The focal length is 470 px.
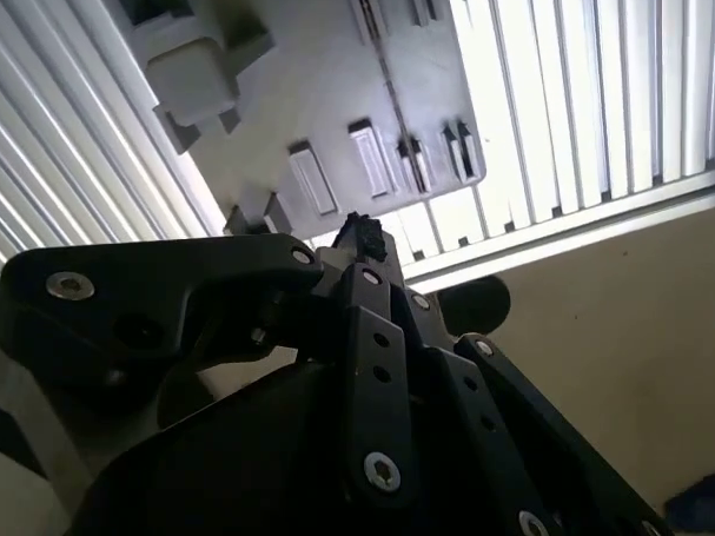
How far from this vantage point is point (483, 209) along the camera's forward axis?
0.382m

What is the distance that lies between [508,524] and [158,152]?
35.6 centimetres

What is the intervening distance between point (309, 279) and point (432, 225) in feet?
0.969

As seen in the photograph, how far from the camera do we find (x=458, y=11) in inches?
11.91

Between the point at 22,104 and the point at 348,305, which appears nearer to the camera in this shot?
the point at 348,305

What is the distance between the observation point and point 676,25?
30.9cm

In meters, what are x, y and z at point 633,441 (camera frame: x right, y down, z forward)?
(1.053, 0.662, 1.781)

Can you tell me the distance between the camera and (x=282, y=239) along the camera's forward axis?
0.362 feet

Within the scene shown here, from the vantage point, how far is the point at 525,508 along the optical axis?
2.66 inches

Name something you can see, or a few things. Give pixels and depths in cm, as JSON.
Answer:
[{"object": "grey plastic fixture", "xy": [320, 86], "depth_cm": 32.0}]

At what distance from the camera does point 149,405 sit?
0.070 metres

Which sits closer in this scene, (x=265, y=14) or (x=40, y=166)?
(x=265, y=14)

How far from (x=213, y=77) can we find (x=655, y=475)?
234.0cm

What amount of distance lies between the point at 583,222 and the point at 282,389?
376mm

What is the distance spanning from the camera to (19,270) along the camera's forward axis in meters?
0.068

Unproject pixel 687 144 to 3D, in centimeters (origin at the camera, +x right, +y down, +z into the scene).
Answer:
(25.2, -9.5, 35.3)

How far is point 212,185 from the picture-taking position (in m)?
0.361

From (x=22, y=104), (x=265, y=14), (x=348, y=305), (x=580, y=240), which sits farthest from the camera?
(x=580, y=240)
